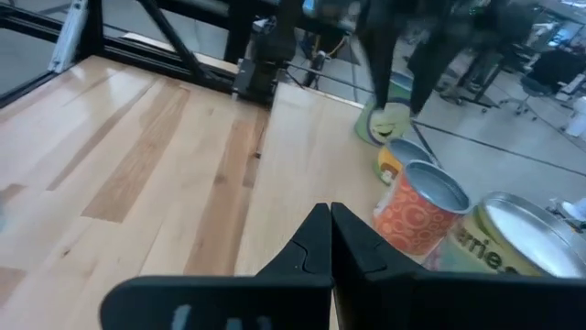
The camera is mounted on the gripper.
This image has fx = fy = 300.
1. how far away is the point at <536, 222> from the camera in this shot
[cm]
17.9
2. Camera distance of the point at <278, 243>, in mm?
224
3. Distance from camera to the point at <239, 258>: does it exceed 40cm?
no
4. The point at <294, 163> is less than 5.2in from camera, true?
no
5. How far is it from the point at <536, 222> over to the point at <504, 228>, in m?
0.038
